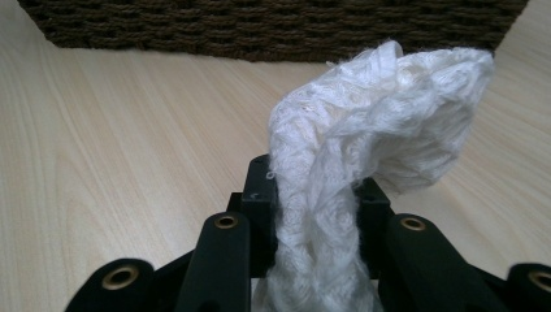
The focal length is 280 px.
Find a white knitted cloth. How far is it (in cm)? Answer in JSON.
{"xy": [373, 121], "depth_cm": 7.4}
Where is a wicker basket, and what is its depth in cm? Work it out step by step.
Position in the image: (320, 30)
Edges: (42, 30), (507, 30)
Apparent size = 507 - 42 = 465 px
Real size ≈ 36.9 cm
Depth = focal length × real size / apparent size = 280 × 36.9 / 465 = 22.2 cm
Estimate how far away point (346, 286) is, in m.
0.07
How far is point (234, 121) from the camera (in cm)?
20.2
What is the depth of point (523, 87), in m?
0.21
